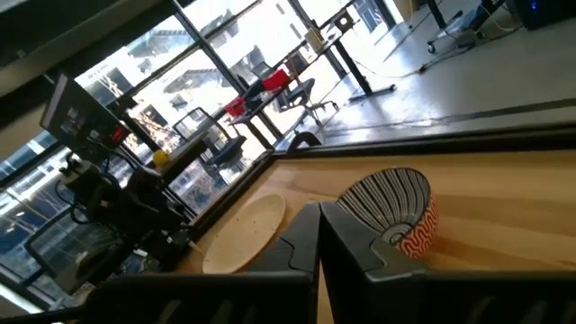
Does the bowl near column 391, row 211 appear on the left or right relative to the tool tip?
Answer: right
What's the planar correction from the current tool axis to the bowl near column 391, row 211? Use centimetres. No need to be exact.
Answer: right: 11, then down: 12
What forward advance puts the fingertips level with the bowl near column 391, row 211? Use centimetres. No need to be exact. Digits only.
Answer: 21
